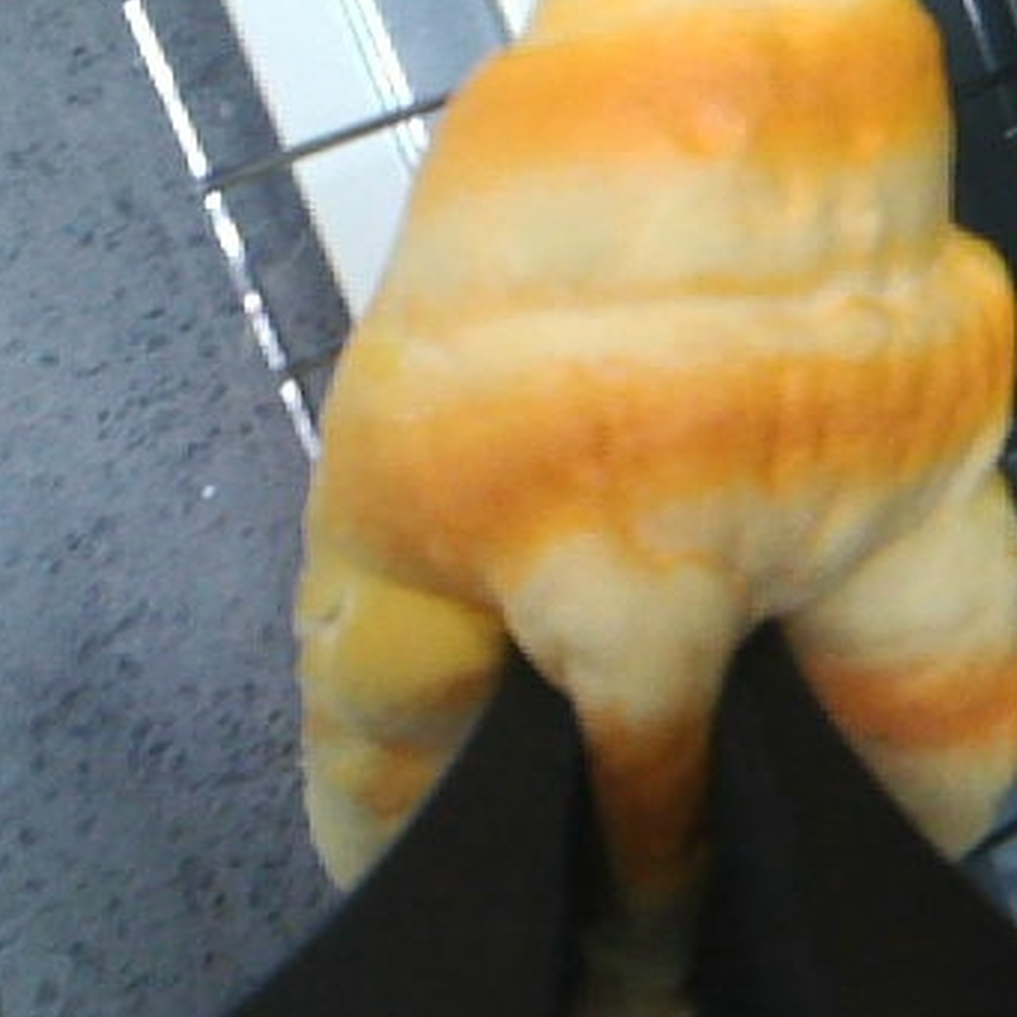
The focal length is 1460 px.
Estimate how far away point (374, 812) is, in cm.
11.8
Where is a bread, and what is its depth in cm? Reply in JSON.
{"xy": [672, 389], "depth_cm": 10.4}
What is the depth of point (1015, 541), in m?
0.129
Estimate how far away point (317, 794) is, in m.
0.124
